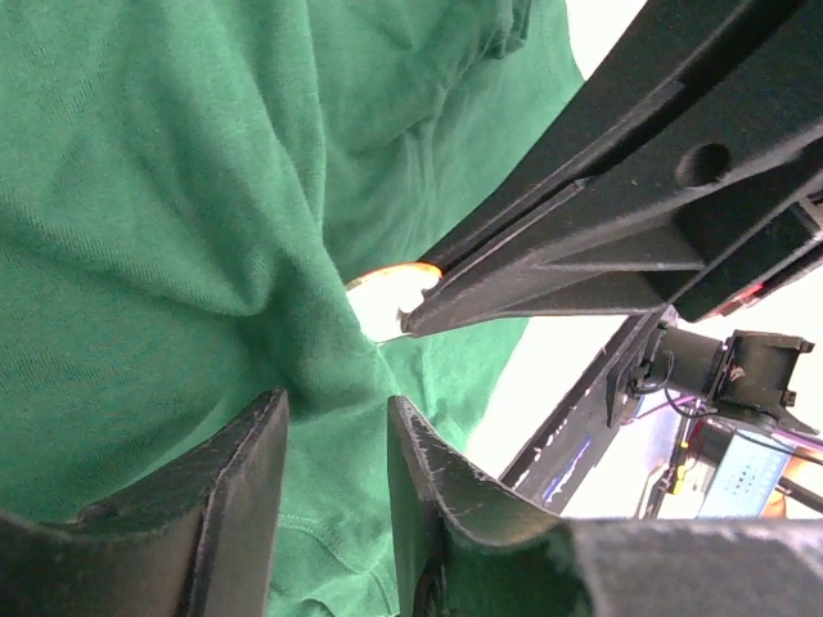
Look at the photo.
the garment at (120, 174) side relative to gripper (left/right):
left
gripper advance to level with the garment at (120, 174):
2 centimeters
